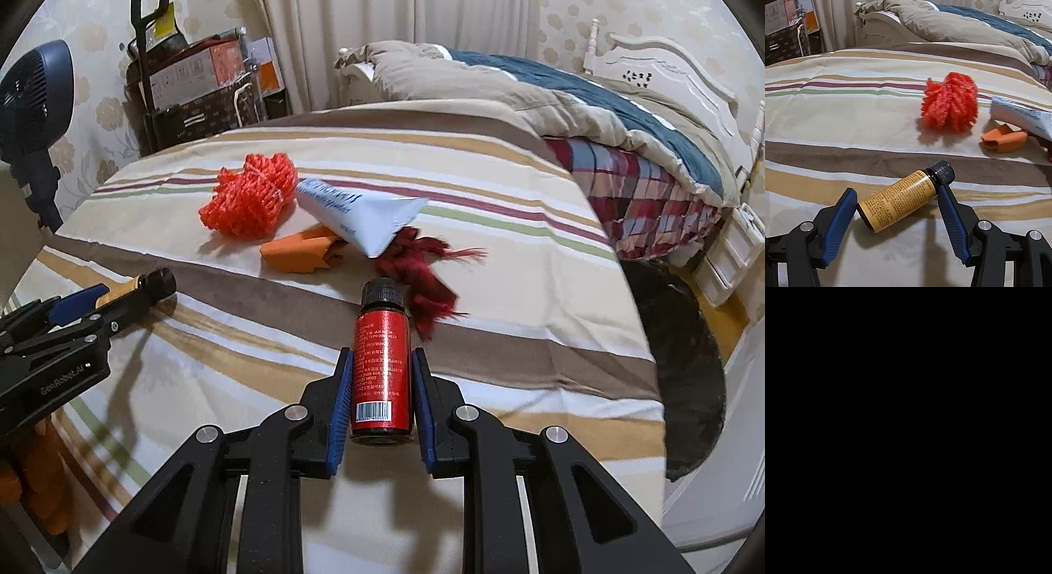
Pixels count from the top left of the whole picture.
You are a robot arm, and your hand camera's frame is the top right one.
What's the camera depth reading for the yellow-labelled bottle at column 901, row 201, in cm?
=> approx. 10.9 centimetres
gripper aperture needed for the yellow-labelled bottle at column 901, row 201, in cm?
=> approx. 2.2 centimetres
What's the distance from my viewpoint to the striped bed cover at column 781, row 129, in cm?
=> approx. 18.8 centimetres
